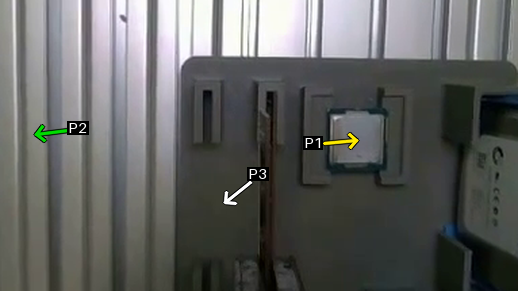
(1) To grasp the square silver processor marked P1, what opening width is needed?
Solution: 1.3 inches.
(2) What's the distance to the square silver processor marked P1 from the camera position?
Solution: 12.4 inches.
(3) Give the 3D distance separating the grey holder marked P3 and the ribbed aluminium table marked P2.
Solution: 4.8 inches.
